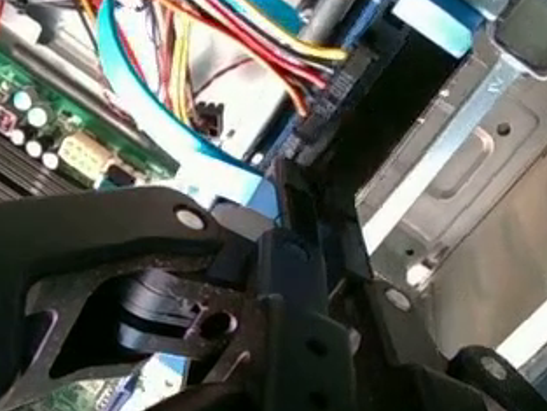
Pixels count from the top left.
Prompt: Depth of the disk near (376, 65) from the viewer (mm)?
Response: 152

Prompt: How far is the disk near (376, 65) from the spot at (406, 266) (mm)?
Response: 189

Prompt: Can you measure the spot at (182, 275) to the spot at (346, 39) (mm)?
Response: 69

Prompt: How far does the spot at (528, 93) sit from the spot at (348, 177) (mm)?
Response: 160

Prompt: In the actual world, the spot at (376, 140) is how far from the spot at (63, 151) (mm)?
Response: 193

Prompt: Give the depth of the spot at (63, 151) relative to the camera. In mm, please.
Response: 311

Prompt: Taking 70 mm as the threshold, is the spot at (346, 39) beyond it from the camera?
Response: yep

